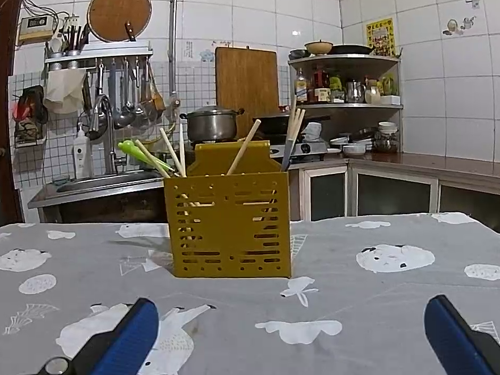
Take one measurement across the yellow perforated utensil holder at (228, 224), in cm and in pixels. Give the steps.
True span ≈ 15.1 cm
Edges: (167, 212), (289, 208)
Span in pixels = √((289 − 167)² + (212 − 208)²) = 122 px
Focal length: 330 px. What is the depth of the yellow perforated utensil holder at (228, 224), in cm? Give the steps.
Depth = focal length × true span ÷ span in pixels = 330 × 15.1 ÷ 122 = 40.8 cm
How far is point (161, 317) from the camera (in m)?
0.30
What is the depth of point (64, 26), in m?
1.19
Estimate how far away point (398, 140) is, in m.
2.07
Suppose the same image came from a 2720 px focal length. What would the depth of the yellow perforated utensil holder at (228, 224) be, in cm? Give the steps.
Depth = focal length × true span ÷ span in pixels = 2720 × 15.1 ÷ 122 = 336.7 cm
